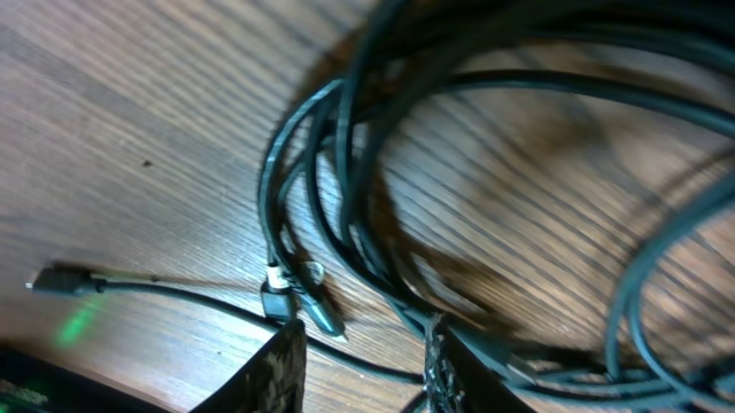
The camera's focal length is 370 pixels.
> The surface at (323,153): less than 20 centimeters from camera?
Yes.
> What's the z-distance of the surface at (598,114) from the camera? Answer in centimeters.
About 7.9 centimeters.
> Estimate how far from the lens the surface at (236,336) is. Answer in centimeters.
It's about 18.9 centimeters away.
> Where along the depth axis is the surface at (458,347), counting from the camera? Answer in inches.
About 3.0 inches.
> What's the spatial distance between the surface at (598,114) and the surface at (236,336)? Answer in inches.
Roughly 7.1 inches in a straight line.
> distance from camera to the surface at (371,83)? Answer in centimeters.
About 8.6 centimeters from the camera.
